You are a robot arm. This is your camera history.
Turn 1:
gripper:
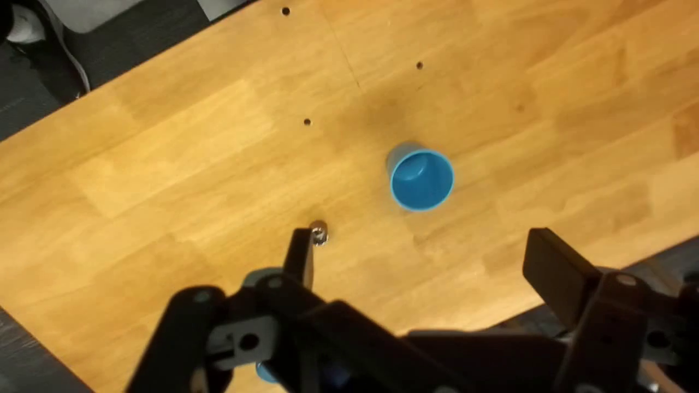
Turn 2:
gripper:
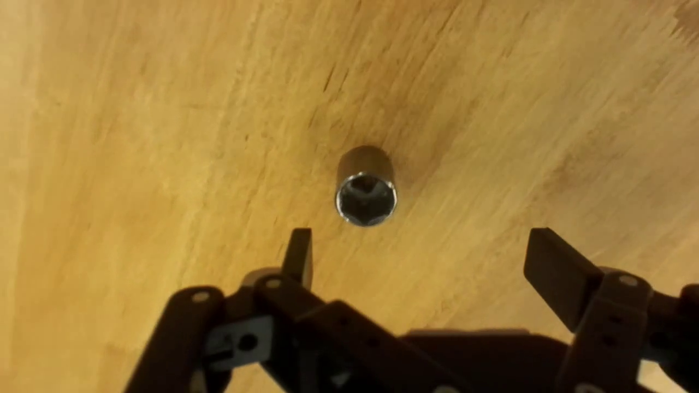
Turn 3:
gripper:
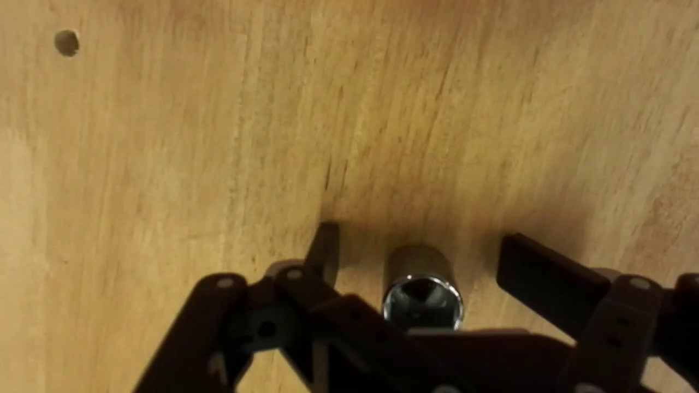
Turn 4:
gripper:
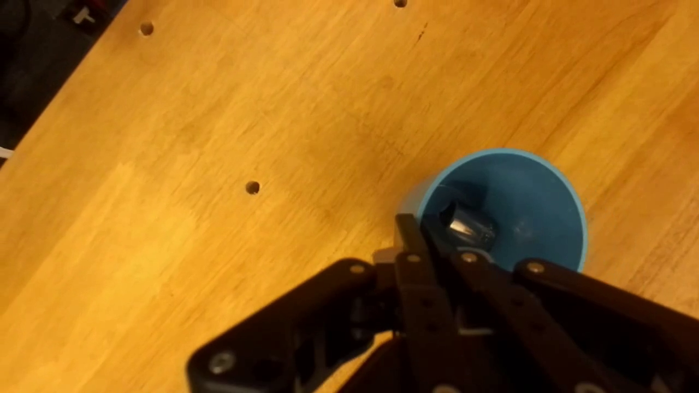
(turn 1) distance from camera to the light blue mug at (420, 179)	542 millimeters
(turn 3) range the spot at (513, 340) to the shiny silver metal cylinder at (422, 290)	49 millimeters
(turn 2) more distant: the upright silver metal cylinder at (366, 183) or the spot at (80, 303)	the spot at (80, 303)
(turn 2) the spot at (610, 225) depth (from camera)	216 millimeters
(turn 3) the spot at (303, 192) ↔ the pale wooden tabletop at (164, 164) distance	58 millimeters
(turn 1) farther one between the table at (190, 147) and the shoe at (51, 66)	the shoe
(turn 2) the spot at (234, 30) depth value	170 millimeters
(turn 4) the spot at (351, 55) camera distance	271 millimeters
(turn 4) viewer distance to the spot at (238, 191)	274 millimeters
